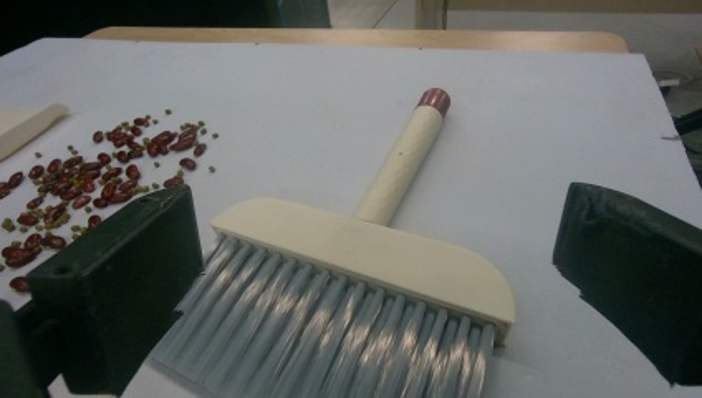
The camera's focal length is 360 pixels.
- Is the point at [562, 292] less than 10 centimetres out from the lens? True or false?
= false
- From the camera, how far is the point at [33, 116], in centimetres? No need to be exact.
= 33
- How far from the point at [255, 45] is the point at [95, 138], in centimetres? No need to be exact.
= 21
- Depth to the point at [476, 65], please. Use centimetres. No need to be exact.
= 34
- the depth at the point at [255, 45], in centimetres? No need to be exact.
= 44
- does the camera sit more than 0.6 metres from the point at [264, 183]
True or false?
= false
